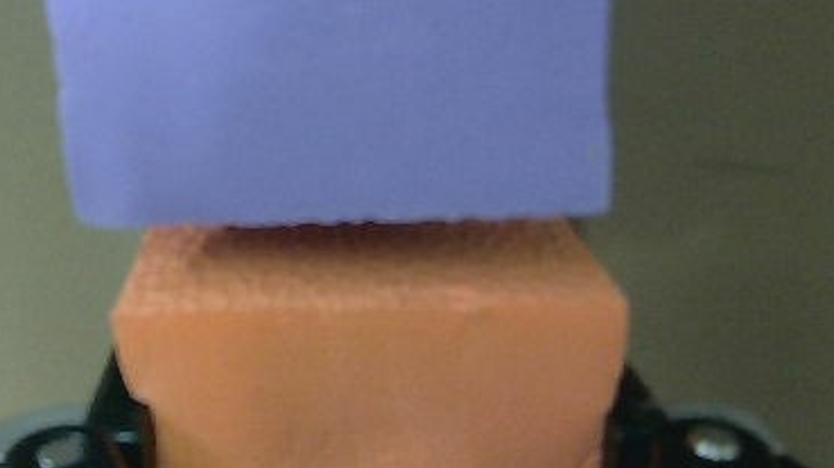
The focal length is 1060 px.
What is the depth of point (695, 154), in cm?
16.9
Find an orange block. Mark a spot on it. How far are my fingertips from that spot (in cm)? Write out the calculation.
Where the fingertips would meet: at (358, 343), depth ≈ 15.9 cm
Orange block: at (378, 401), depth ≈ 12.3 cm
Ahead = object depth - fingertip depth = 12.3 - 15.9 = -3.6 cm
Right of the fingertips ≈ 0.0 cm
Down from the fingertips ≈ -0.2 cm
Total distance = sqrt(ahead^2 + right^2 + down^2) = sqrt((-3.6)^2 + 0.0^2 + (-0.2)^2) = 3.6 cm
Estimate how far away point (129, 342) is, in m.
0.12
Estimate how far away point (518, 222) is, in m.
0.13
